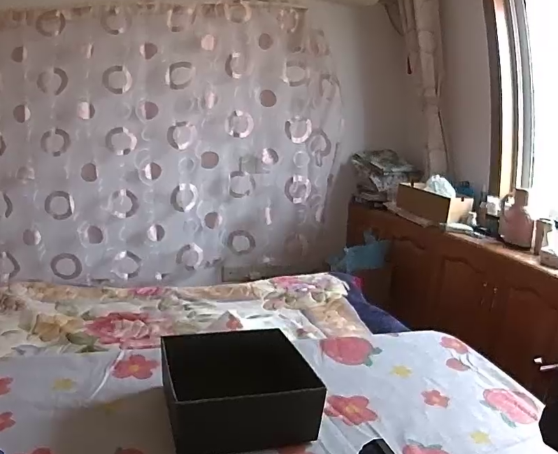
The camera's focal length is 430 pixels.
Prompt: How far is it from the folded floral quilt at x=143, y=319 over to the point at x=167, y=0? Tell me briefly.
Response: Estimated: 1.68 m.

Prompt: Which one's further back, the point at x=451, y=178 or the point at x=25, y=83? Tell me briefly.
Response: The point at x=451, y=178 lies farther out.

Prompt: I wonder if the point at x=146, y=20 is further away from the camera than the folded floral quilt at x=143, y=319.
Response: Yep.

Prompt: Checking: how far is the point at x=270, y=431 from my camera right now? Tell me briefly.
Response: I'd estimate 0.32 m.

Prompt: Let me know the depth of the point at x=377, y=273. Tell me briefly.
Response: That's 2.10 m.

